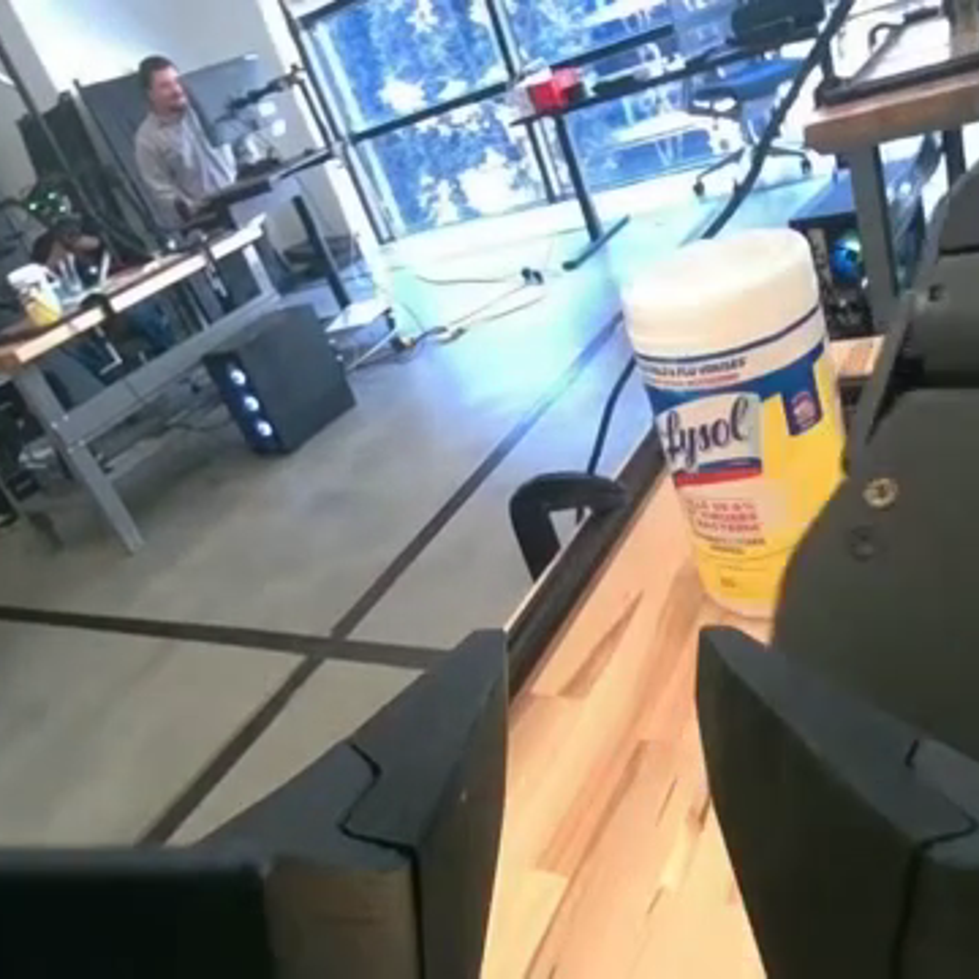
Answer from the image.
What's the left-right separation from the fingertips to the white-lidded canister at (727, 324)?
8.9cm right
